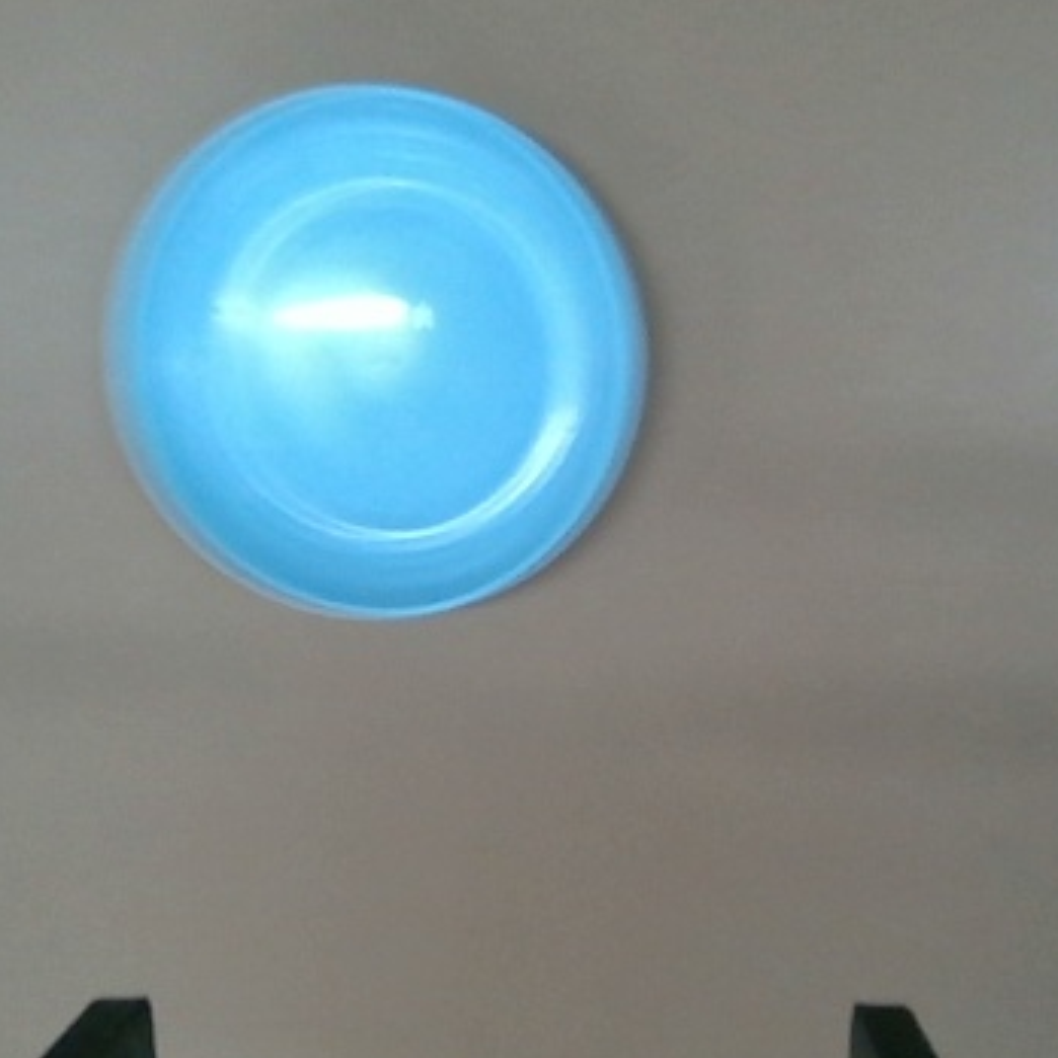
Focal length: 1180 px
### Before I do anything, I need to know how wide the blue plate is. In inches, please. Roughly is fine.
8 inches.

